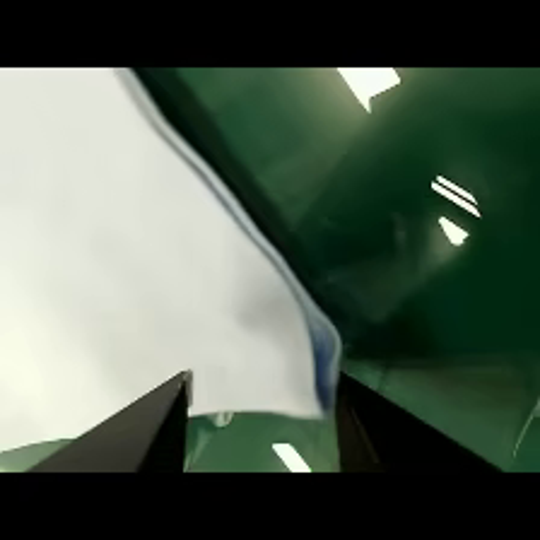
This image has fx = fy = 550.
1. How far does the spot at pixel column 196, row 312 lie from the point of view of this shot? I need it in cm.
19 centimetres.
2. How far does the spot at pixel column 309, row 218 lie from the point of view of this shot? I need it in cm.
16 centimetres.
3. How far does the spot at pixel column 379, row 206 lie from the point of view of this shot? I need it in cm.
15 centimetres.
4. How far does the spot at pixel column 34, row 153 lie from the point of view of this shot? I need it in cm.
19 centimetres.
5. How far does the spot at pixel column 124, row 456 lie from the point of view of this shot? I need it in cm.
11 centimetres.
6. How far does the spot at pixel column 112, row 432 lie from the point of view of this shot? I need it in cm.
12 centimetres.
